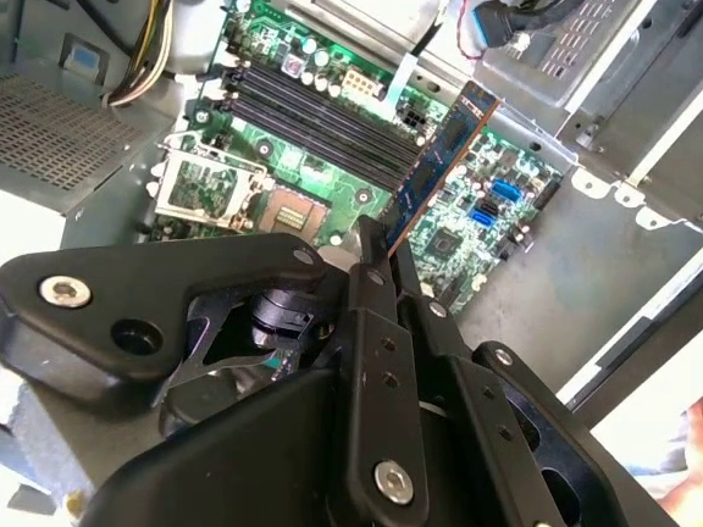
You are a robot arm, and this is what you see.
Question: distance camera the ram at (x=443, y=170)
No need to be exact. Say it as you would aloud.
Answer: One hundred thirty-five millimetres

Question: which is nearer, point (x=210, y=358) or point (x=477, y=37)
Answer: Point (x=210, y=358)

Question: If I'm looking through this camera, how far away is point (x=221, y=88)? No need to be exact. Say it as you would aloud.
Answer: Two hundred ninety-two millimetres

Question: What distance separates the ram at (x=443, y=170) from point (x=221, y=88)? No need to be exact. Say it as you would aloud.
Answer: Two hundred five millimetres

